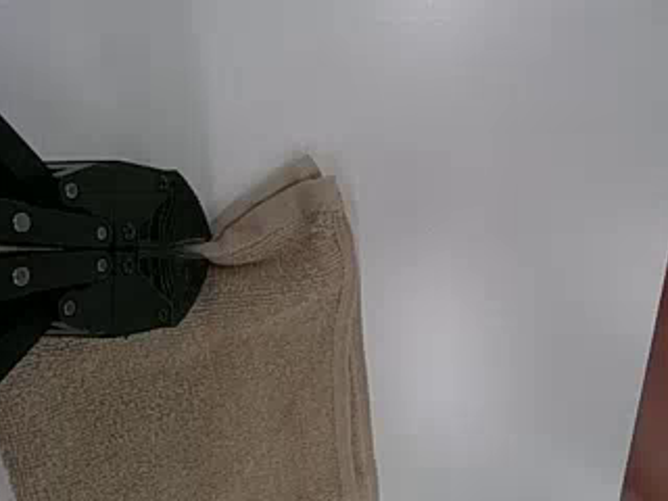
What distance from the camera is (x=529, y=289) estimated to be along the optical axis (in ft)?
1.031

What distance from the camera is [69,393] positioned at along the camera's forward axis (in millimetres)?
195

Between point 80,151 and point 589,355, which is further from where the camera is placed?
point 589,355

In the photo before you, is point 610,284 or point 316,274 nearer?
point 316,274

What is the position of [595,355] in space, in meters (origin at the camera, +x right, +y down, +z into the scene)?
(0.226, 0.091, 0.375)

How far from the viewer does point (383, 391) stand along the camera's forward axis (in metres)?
0.280

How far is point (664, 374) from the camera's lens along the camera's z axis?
2200mm

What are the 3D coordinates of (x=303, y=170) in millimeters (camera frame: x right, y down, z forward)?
(-14, -38, 217)

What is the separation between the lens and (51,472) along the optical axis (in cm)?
20.0

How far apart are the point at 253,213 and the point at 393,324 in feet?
0.369

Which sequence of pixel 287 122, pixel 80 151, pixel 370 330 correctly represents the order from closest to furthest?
pixel 80 151 < pixel 287 122 < pixel 370 330

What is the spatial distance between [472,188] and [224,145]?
0.148 metres

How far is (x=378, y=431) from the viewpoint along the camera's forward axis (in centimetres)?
28.8

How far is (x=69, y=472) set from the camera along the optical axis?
0.204 metres

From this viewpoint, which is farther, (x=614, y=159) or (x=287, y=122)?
(x=614, y=159)

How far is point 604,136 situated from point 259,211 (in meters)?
0.251

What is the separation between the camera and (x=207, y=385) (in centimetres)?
22.2

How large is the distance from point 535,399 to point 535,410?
1.1cm

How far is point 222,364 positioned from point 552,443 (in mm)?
313

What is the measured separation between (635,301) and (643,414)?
7.900ft

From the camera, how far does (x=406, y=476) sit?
0.312m

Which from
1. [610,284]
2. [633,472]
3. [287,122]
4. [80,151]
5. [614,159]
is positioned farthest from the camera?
[633,472]

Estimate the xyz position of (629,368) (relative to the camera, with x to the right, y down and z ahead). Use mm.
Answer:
(278, 111, 407)
